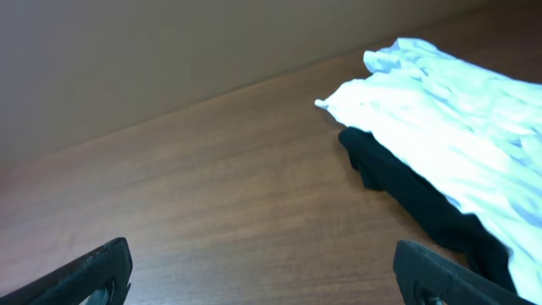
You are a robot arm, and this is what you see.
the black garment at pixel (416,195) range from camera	0.270 m
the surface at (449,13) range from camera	0.522 m
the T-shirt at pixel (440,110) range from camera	0.340 m
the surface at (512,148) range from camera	0.265 m
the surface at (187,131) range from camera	0.551 m
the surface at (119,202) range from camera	0.452 m
